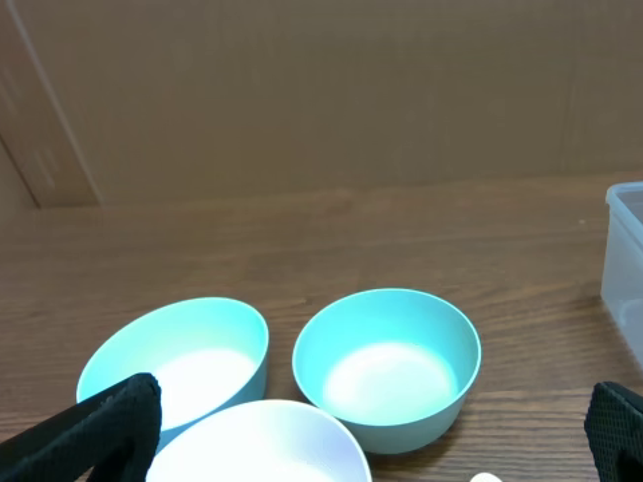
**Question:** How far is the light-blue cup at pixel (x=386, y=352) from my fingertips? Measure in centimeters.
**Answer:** Approx. 24.2 centimeters

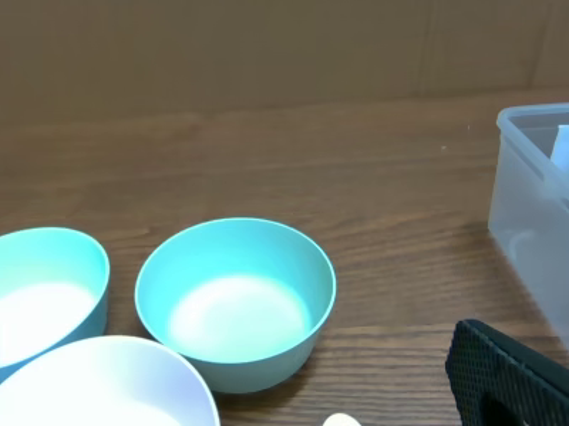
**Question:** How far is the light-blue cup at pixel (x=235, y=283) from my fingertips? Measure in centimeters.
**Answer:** Approx. 24.1 centimeters

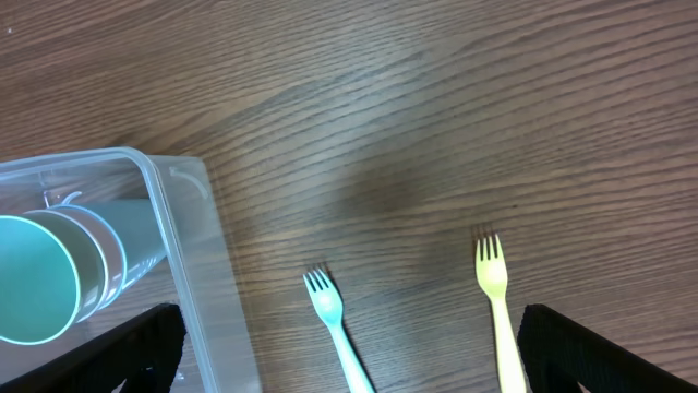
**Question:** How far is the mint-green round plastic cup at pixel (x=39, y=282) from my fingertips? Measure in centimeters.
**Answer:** Approx. 21.9 centimeters

